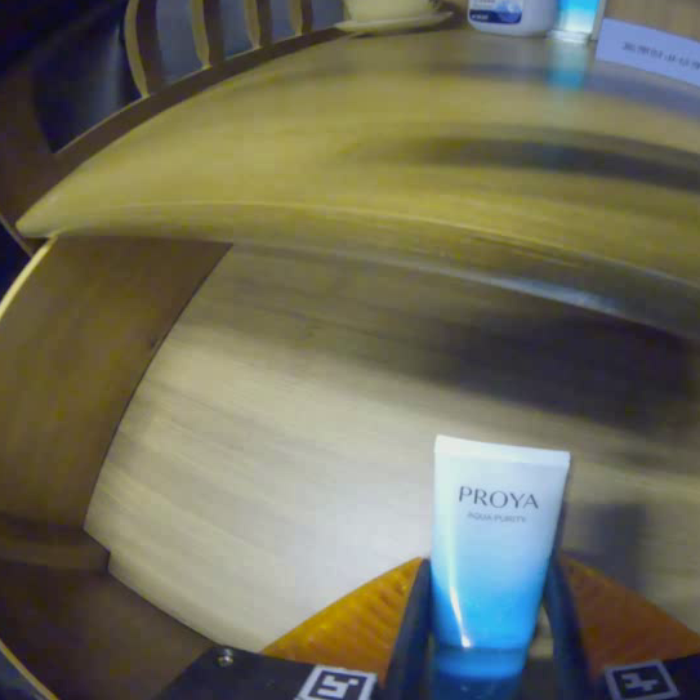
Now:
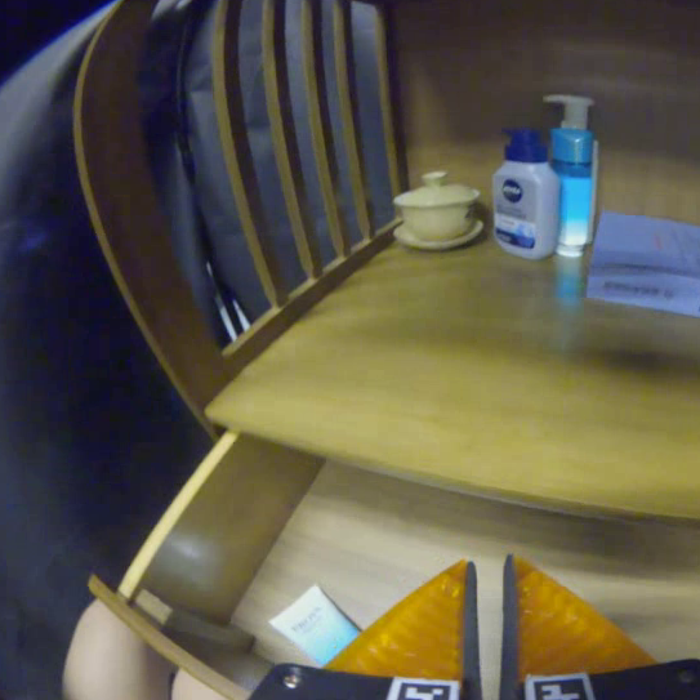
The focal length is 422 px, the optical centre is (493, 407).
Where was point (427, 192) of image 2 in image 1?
out of view
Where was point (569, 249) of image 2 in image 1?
[568, 35]
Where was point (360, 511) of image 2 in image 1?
[247, 364]
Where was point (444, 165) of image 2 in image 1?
out of view
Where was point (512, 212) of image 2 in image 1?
out of view
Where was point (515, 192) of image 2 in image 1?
out of view
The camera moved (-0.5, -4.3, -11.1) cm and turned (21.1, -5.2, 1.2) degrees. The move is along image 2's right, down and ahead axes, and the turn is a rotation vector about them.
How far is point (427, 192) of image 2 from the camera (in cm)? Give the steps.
In image 1: out of view, so can't triangulate
Depth by eye: about 34.5 cm
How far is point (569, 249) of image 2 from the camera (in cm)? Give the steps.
In image 1: (568, 35)
Lens distortion: too large to triangulate
Depth by eye: about 35.8 cm
